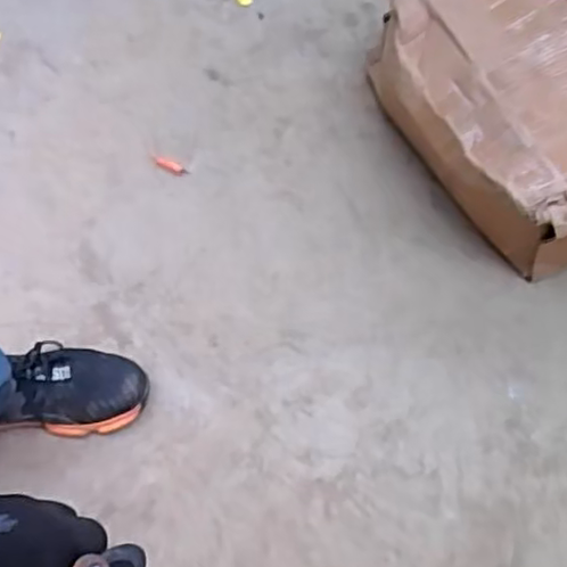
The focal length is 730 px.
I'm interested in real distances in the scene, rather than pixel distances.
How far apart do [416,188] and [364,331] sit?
0.810 feet

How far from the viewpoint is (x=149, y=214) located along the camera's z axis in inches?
41.09

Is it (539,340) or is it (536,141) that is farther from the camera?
(539,340)

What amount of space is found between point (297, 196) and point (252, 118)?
154mm

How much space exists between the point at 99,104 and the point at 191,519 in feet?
2.091

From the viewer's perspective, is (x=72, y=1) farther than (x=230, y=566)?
Yes

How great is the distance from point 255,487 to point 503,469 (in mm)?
305

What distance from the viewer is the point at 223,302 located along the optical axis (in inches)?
38.89

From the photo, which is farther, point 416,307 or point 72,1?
point 72,1

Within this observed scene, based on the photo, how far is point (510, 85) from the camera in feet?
2.957

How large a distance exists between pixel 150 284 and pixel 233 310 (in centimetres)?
12.5

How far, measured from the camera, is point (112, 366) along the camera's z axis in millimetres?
907

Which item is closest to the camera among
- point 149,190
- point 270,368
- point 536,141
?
point 536,141

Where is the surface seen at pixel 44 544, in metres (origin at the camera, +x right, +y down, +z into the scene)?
(-0.108, 0.118, 0.333)

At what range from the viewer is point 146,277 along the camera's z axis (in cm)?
101.2

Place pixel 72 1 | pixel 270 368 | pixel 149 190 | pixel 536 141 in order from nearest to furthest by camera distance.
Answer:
pixel 536 141 < pixel 270 368 < pixel 149 190 < pixel 72 1

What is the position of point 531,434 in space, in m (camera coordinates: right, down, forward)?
(0.310, 0.189, 0.926)

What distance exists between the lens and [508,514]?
88.3cm

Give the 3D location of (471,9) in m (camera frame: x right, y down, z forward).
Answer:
(0.249, -0.362, 0.954)

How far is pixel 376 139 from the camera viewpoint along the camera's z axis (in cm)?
109.9

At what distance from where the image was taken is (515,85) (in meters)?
0.901

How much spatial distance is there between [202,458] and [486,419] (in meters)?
0.366

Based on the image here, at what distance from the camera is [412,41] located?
96.5cm
